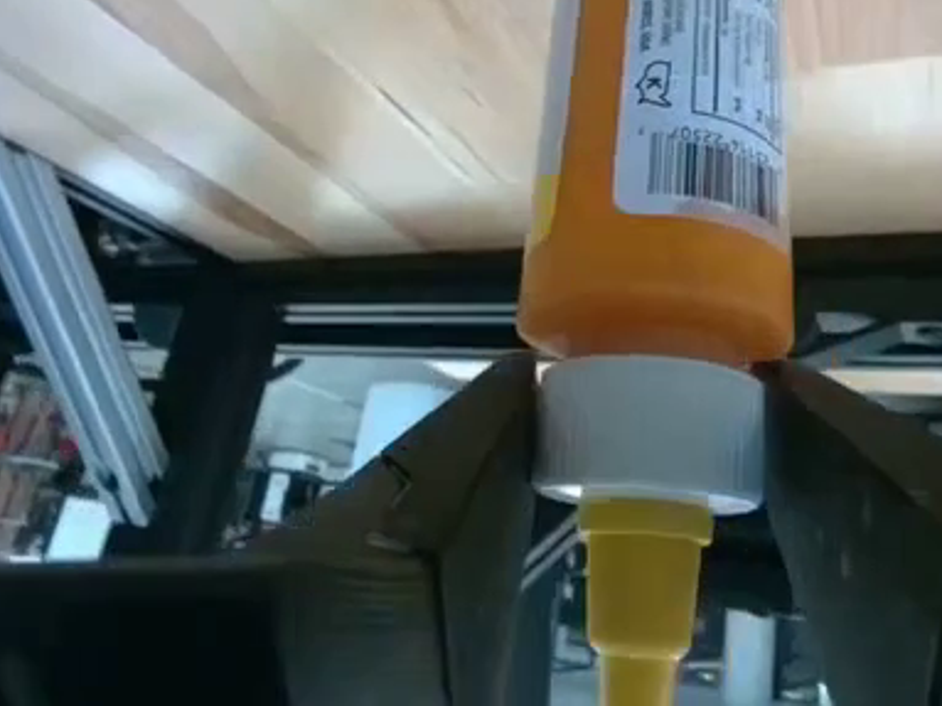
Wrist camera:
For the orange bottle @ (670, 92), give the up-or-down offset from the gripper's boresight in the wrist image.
0.041 meters up

